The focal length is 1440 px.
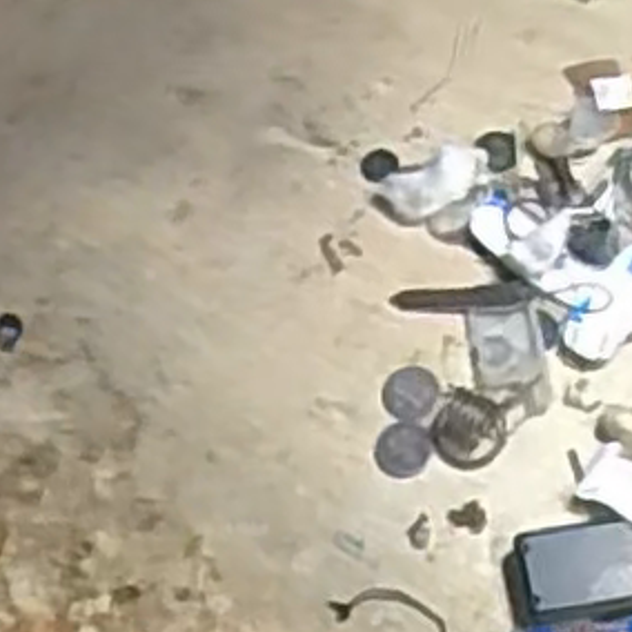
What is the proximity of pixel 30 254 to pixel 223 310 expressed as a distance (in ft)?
0.265

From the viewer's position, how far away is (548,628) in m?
0.459

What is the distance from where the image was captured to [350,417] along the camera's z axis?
0.512m

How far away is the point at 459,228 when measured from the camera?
1.777ft

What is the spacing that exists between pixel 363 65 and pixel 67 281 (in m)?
0.144

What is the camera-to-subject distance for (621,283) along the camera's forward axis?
0.519 meters

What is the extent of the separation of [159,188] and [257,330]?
7.7 centimetres

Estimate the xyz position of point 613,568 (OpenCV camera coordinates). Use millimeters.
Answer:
(96, 82, 467)

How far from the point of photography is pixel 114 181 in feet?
1.862

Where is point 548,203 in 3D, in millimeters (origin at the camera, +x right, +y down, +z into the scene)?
(87, -42, 535)

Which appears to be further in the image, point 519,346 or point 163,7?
point 163,7

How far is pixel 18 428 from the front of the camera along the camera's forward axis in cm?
52.8

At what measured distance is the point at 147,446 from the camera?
1.691 feet

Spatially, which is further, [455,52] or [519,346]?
[455,52]

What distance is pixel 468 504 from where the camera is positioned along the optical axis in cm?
49.1

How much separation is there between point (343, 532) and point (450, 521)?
3.6cm

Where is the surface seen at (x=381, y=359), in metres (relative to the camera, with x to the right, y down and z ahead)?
(0.024, 0.016, 0.521)

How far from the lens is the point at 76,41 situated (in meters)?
0.602

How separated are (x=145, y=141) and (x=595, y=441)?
215 millimetres

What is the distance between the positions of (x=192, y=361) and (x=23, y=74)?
156 millimetres
